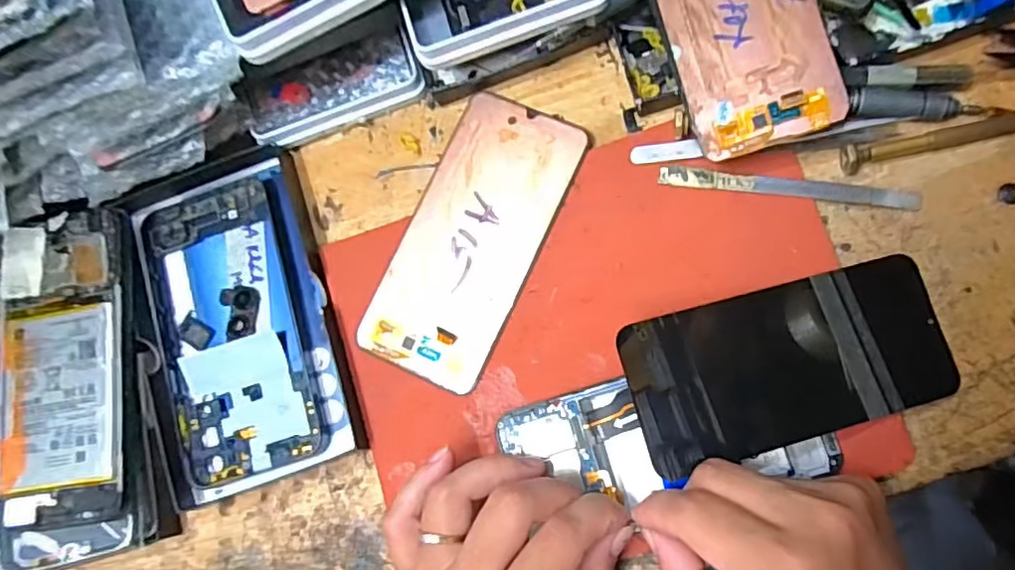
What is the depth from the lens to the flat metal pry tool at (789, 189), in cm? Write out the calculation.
Edges: (659, 174), (921, 201)
Actual size across the view ≈ 13.2 cm
Size in pixels = √((921 − 659)² + (201 − 174)²) = 263 px
Focal length ≈ 600 px
Distance = focal length × actual size / size in pixels = 600 × 13.2 / 263 = 30.1 cm
